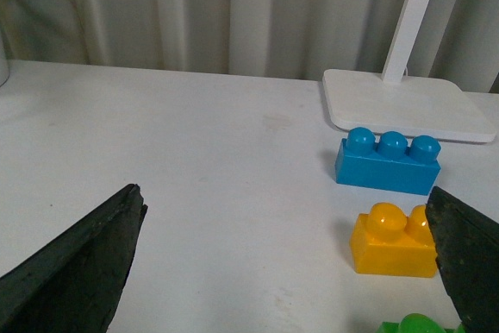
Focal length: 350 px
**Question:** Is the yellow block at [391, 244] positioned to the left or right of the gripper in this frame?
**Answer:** right

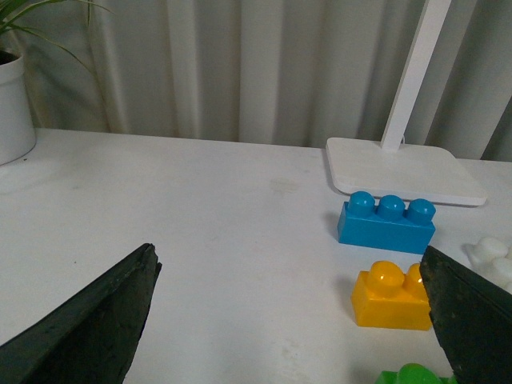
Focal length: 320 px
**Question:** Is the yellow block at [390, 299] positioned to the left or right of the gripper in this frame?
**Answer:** right

